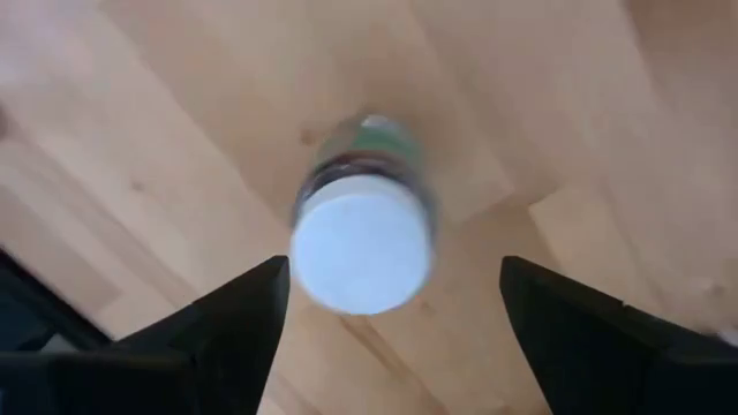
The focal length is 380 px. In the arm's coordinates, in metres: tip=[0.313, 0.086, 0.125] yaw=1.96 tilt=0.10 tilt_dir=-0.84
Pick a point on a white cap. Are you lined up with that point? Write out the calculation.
White cap: at (362, 243)
Spot straight below the gripper: (407, 236)
Error right in the image ≈ -0.015 m
Error up in the image ≈ -0.002 m
Image right, in the arm's axes = (cos(yaw), sin(yaw)) = (cos(1.96), sin(1.96)) = (-0.379, 0.925)
Image up, in the arm's axes = (-sin(yaw), cos(yaw)) = (-0.925, -0.379)
Move = error right · image right + error up · image up = -0.015 · (-0.379, 0.925) + (-0.002) · (-0.925, -0.379) = (0.008, -0.013) m
New position = tip + move = (0.313, 0.086) + (0.008, -0.013) = (0.321, 0.073) m
Length of the move = √(0.008² + (-0.013)²) = 0.015 m
Lined up (within 0.02 m)? 0.015 < 0.02, so yes
